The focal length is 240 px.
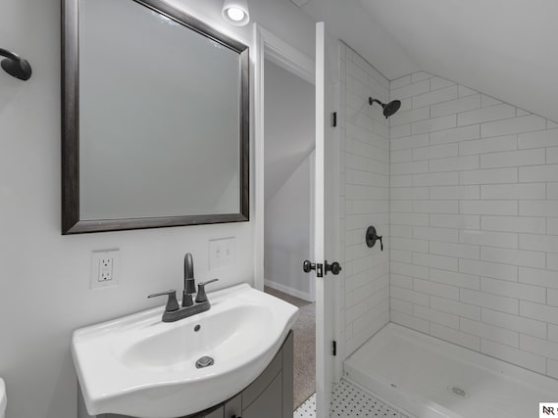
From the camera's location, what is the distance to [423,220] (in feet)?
6.42

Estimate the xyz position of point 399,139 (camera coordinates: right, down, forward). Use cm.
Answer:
(105, -61, 208)

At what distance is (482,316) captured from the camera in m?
1.69

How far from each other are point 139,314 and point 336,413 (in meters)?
1.25

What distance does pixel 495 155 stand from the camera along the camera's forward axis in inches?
64.4

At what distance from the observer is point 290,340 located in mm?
929

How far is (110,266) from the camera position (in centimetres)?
82

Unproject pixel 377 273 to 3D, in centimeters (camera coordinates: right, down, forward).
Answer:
(82, 54, 198)

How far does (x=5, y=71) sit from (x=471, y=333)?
271cm

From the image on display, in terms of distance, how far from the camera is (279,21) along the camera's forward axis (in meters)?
1.34

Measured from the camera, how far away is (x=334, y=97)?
5.12 feet

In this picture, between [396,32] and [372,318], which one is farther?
[372,318]

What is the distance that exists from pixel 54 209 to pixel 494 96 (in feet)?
7.94

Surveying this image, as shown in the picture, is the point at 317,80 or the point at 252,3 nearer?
the point at 317,80

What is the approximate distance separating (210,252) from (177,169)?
377 millimetres

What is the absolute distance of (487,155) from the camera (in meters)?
1.66

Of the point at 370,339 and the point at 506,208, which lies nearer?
the point at 506,208

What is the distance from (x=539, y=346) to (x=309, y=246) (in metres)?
1.89

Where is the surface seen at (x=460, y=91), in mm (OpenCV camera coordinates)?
(1357, -878, 1771)

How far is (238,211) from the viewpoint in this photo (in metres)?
1.16

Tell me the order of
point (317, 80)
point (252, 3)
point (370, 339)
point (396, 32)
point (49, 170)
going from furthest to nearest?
point (370, 339) > point (396, 32) > point (252, 3) > point (317, 80) > point (49, 170)

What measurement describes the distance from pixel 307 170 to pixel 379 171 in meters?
0.92

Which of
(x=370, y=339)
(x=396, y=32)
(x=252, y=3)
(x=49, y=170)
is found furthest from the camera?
(x=370, y=339)
